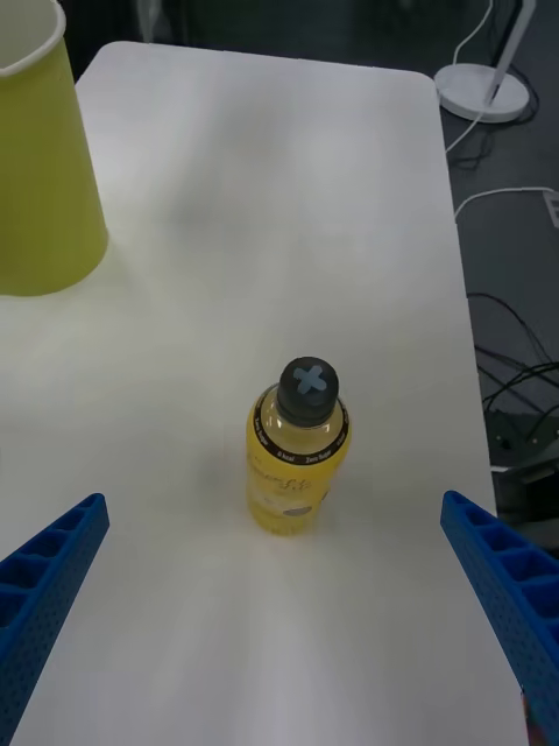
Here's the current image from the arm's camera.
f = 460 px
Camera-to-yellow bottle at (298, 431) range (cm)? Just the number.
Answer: 24.2
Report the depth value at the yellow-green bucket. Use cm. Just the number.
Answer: 45.7
